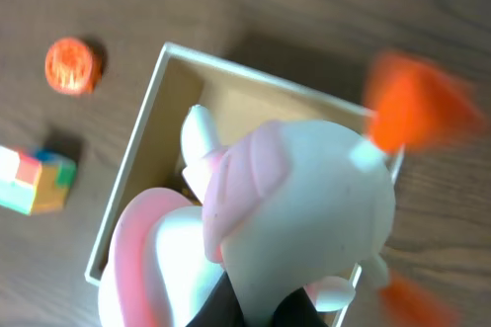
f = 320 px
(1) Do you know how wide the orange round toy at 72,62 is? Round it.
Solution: Approx. 2in
